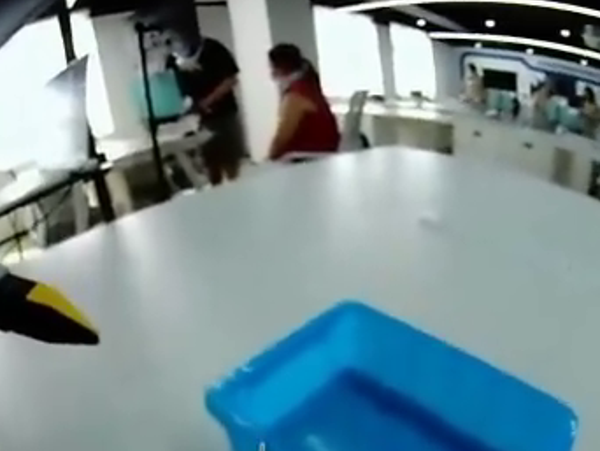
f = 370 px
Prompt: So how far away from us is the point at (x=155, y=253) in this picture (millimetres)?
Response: 491 mm

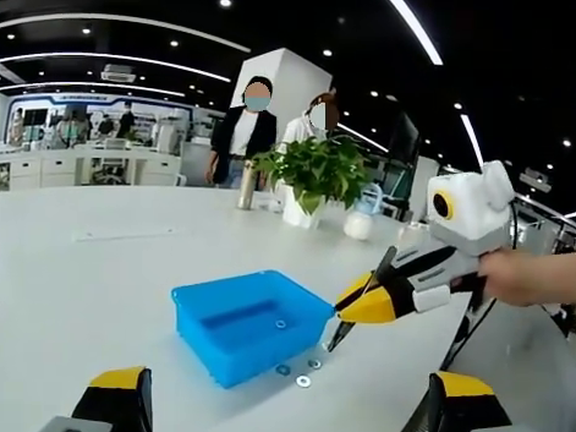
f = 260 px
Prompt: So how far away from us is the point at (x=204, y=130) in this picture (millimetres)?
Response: 5527 mm

